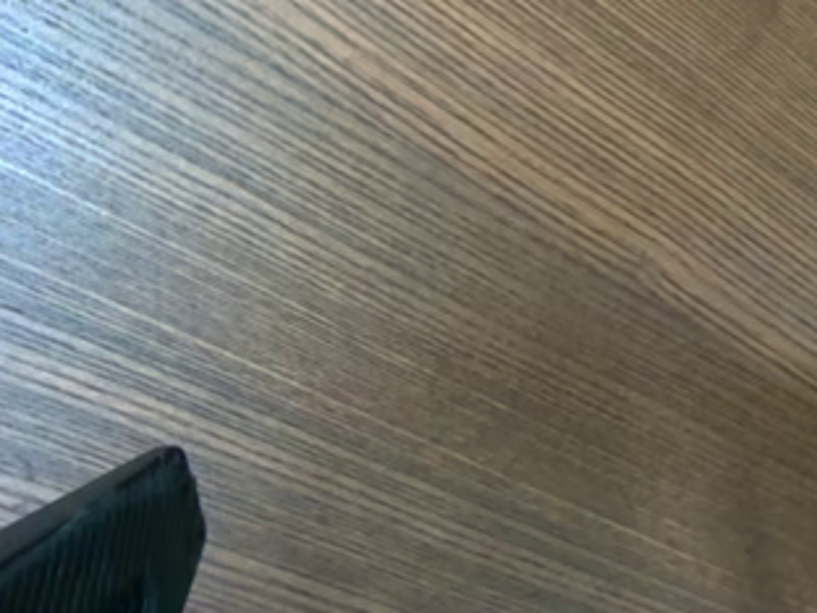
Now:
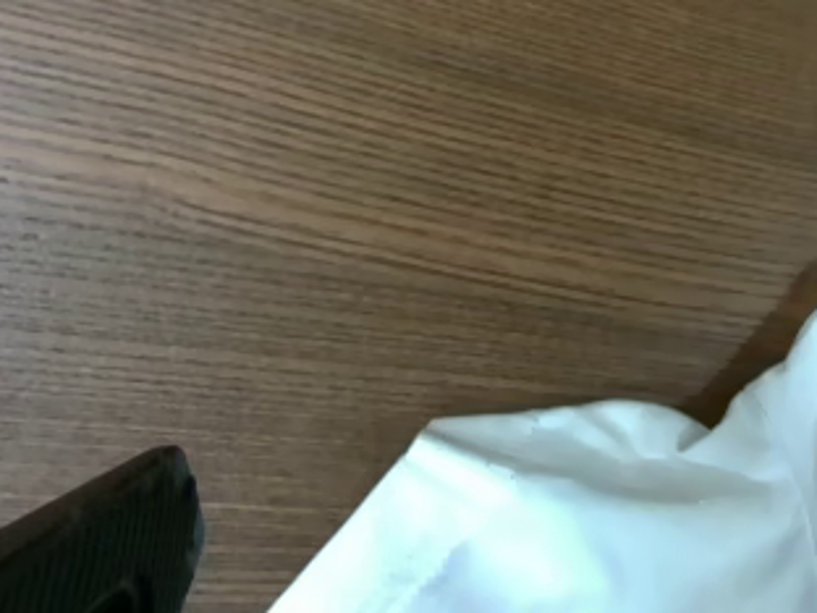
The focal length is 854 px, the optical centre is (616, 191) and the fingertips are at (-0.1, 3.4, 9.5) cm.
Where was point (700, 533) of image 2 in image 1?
out of view
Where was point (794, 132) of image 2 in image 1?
out of view
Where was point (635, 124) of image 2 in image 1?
out of view
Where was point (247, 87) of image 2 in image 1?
[728, 200]
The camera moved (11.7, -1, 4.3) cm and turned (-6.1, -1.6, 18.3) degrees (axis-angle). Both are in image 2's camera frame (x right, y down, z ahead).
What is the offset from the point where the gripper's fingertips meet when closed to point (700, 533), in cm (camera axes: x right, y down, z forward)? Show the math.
Match in image 1: out of view, so can't triangulate
Estimated depth ≈ 20.4 cm
Right of the camera = (x - centre x) × depth / focal length = (700 - 616) × 20.4 / 854 = 2.0 cm
Down from the camera = (y - centre y) × depth / focal length = (533 - 191) × 20.4 / 854 = 8.2 cm
From the fingertips = (right, down, depth) - fingertips = (2.0, 8.2, 20.4) - (-0.1, 3.4, 9.5) = (2.1, 4.8, 10.9) cm
Is that point where the fingertips would close? no
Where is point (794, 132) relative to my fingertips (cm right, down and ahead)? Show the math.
Match in image 1: out of view, so can't triangulate
Estimated depth ≈ 23.9 cm
Right of the camera = (x - centre x) × depth / focal length = (794 - 616) × 23.9 / 854 = 5.0 cm
Down from the camera = (y - centre y) × depth / focal length = (132 - 191) × 23.9 / 854 = -1.7 cm
From the fingertips = (right, down, depth) - fingertips = (5.0, -1.7, 23.9) - (-0.1, 3.4, 9.5) = (5.1, -5.1, 14.4) cm
Is that point where the fingertips would close? no
